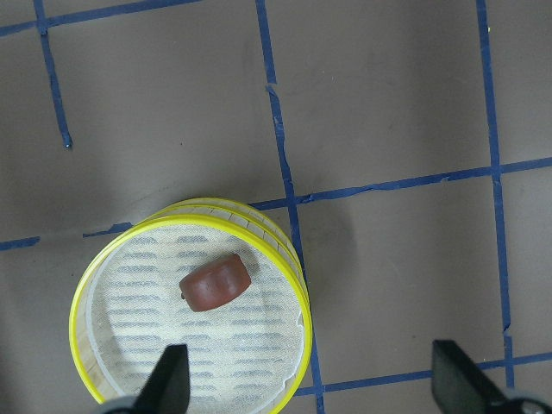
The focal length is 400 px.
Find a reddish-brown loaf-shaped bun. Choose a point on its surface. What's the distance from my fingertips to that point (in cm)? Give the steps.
Where the fingertips would meet: at (308, 354), depth ~ 16.0 cm
Reddish-brown loaf-shaped bun: at (216, 284), depth ~ 36.3 cm
Ahead = object depth - fingertip depth = 36.3 - 16.0 = 20.3 cm
Right of the fingertips ~ -7.0 cm
Down from the fingertips ~ 1.3 cm
Distance = sqrt(ahead**2 + right**2 + down**2) = sqrt(20.3**2 + (-7.0)**2 + 1.3**2) = 21.5 cm
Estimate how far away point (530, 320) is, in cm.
48.4
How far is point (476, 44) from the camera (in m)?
0.438
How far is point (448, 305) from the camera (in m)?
0.482
